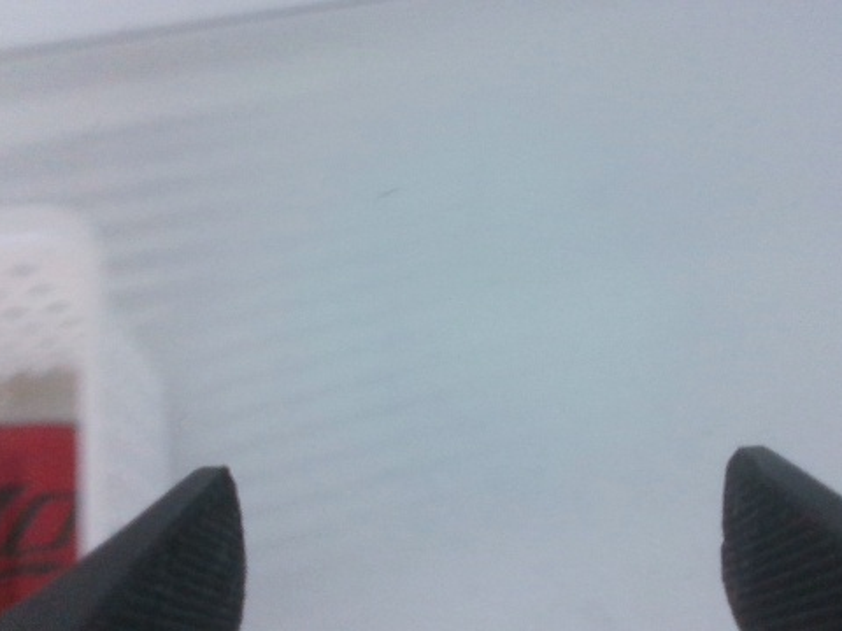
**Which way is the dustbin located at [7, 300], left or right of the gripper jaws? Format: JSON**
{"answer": "left"}

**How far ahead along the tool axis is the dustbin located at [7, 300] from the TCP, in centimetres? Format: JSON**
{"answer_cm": 16.8}

